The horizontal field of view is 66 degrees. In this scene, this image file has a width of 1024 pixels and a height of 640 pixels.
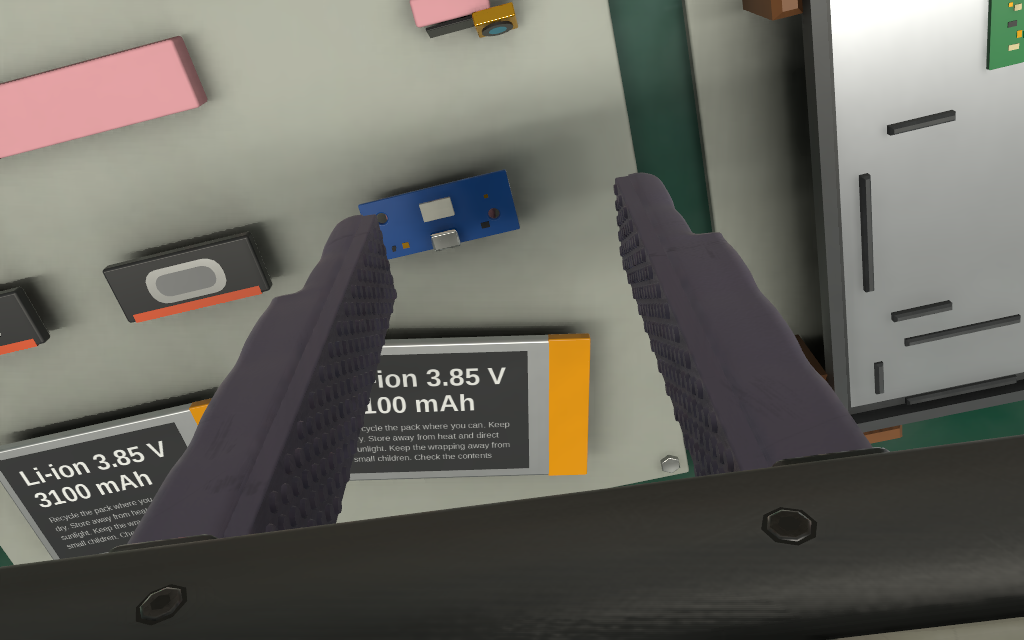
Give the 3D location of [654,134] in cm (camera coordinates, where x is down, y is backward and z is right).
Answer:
(-6.0, -25.8, 4.6)

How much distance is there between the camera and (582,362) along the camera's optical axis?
0.898 feet

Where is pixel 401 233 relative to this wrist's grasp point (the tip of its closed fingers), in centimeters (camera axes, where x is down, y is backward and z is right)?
(-0.6, -4.7, -3.3)

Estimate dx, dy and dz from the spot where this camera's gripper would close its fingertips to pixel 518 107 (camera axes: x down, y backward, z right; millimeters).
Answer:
(-45, -40, 5)

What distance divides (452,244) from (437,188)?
1.8 cm

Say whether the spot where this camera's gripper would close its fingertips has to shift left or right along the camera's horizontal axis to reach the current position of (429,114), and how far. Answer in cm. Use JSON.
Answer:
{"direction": "left", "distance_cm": 2.3}

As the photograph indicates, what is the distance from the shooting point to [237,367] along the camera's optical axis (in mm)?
139

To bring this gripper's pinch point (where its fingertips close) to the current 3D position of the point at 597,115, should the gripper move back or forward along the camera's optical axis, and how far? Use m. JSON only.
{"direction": "forward", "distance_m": 0.041}

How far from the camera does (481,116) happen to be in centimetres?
24.8

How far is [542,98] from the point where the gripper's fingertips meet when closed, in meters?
0.062

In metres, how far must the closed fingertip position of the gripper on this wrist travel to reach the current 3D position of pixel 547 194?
0.058

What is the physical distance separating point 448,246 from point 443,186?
19 millimetres

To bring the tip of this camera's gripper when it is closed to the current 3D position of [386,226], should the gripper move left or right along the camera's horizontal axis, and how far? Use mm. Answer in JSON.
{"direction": "left", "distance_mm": 37}

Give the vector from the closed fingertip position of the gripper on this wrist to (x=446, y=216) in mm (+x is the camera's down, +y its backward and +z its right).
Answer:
(-11, -43, -18)

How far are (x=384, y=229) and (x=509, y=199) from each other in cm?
4.1

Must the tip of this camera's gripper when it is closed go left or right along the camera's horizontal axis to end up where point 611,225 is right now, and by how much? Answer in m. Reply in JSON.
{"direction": "right", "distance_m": 0.036}

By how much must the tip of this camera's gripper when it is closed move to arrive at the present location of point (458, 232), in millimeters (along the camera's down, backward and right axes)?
(-7, -47, -14)

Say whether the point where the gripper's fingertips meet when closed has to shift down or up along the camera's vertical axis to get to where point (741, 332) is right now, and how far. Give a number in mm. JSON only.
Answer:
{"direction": "down", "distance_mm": 23}

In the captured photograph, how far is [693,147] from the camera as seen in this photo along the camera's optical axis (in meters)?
0.260

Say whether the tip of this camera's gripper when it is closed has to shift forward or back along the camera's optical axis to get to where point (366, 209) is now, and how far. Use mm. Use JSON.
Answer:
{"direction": "forward", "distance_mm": 43}
